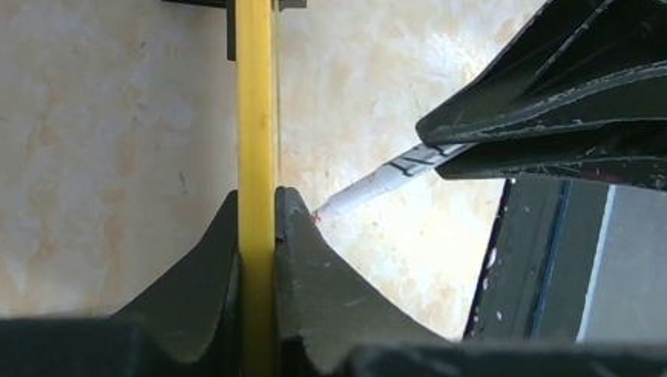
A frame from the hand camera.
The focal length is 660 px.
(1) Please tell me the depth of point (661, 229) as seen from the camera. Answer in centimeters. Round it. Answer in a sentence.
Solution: In camera coordinates, point (661, 229) has a depth of 62cm.
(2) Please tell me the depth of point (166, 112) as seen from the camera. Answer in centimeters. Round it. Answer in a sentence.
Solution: In camera coordinates, point (166, 112) has a depth of 30cm.
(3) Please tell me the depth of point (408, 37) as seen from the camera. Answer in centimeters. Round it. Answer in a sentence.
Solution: In camera coordinates, point (408, 37) has a depth of 41cm.
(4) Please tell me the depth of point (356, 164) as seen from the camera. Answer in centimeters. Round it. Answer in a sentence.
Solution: In camera coordinates, point (356, 164) has a depth of 38cm.
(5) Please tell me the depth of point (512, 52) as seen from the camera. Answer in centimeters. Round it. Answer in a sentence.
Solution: In camera coordinates, point (512, 52) has a depth of 24cm.
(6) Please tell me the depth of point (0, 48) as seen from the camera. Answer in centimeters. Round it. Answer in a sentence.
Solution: In camera coordinates, point (0, 48) has a depth of 25cm.
